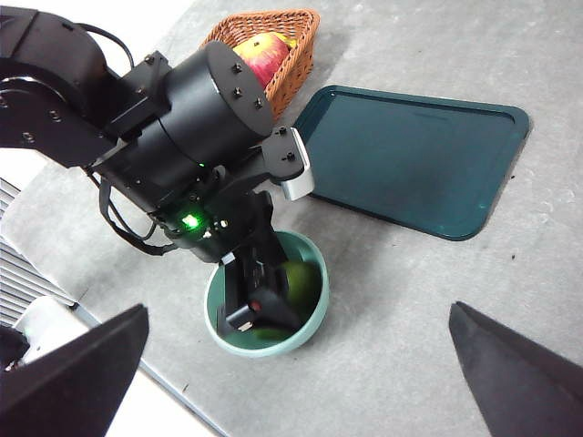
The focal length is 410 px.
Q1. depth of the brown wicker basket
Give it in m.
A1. 0.579 meters

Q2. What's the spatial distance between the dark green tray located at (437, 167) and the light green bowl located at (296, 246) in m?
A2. 0.170 meters

